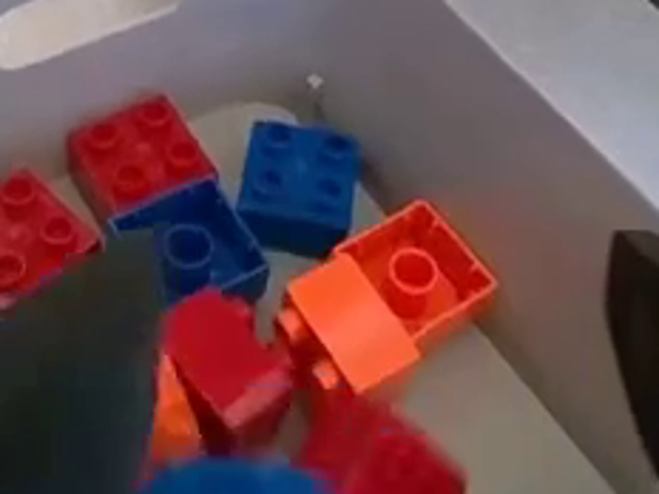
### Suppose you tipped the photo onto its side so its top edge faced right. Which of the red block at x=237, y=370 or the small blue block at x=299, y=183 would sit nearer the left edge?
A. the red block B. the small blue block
A

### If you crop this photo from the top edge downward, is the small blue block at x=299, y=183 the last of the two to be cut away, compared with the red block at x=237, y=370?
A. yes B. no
B

